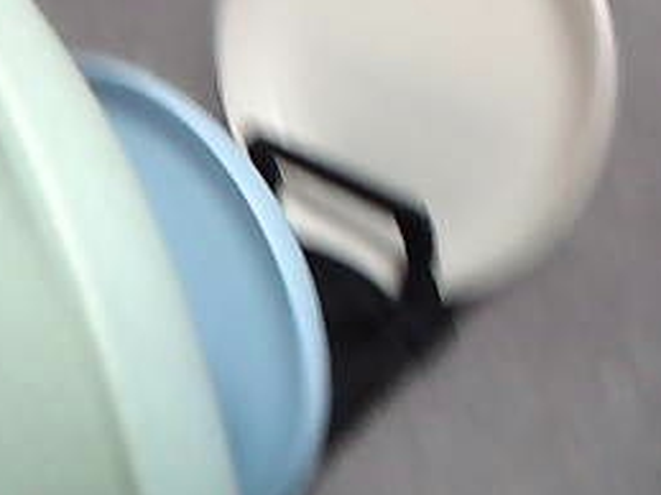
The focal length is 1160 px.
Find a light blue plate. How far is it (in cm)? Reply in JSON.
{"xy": [248, 287], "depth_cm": 41.3}
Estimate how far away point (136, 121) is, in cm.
42.0
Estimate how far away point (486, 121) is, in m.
0.491
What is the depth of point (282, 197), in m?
0.543
